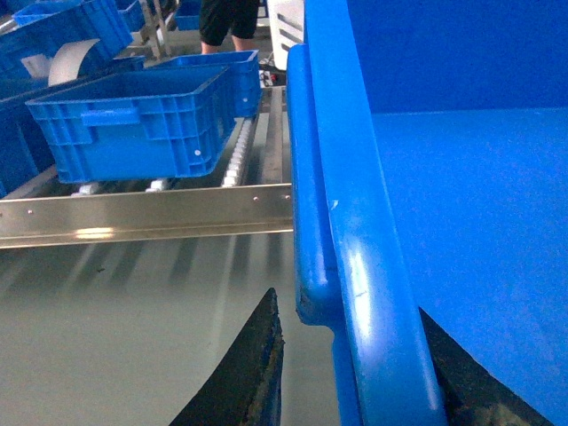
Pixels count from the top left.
(1) how about pixel <236, 74>, is it farther than 700 mm from the camera
Solution: Yes.
(2) Give me the range from the camera to pixel <119, 79>.
Solution: 982 mm.
(3) What's the range from the camera to pixel <69, 49>?
Solution: 963 mm.
(4) how far is it pixel <249, 96> to pixel <69, 49>
Solution: 495 mm.
(5) which is deeper pixel <92, 67> or pixel <360, 313>
Solution: Pixel <92, 67>.
(6) What is the distance between the camera and pixel <249, 96>?
Solution: 1091 mm.
